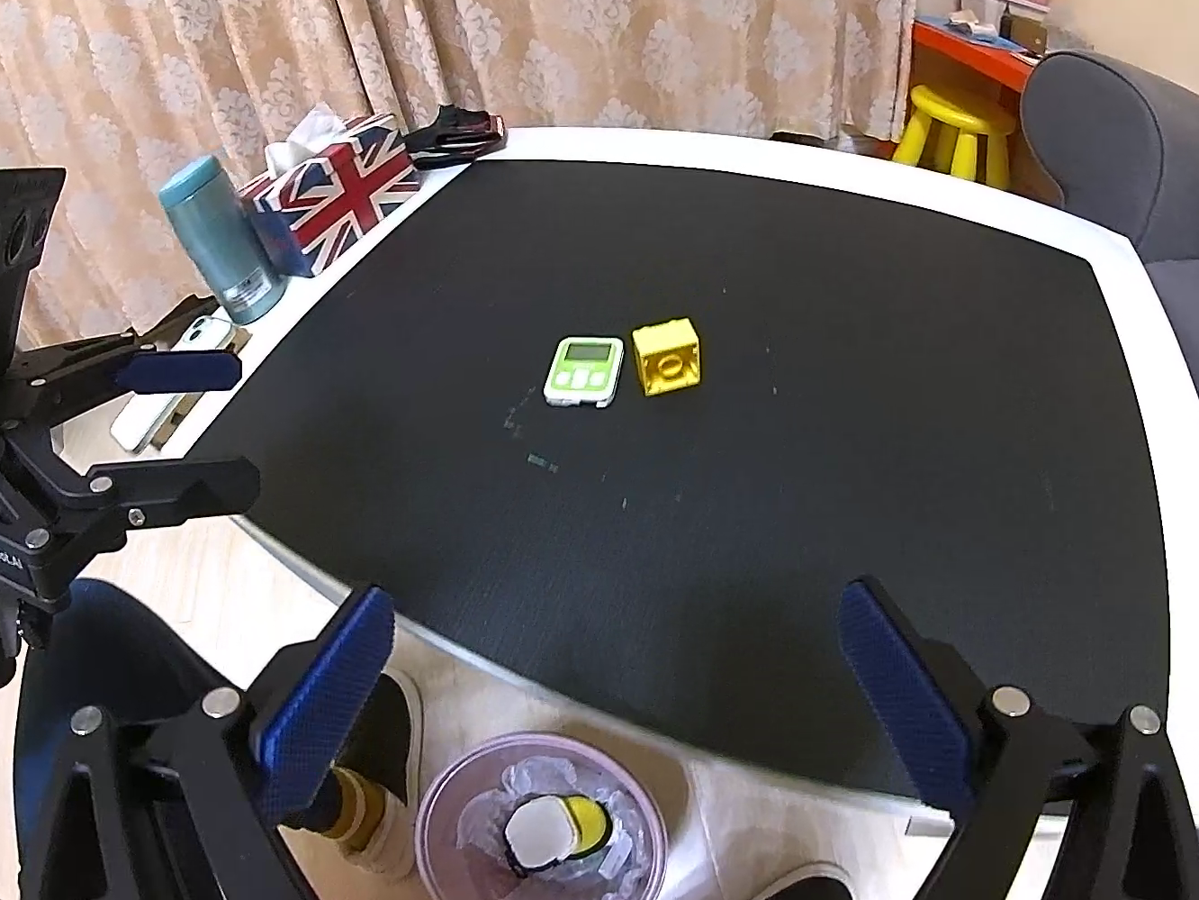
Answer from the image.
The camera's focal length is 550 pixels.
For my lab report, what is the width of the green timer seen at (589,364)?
It measures about 4.1 cm.
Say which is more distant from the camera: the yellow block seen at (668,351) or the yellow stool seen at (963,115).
The yellow stool, I'd say.
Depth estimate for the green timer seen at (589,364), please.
That's 31.8 cm.
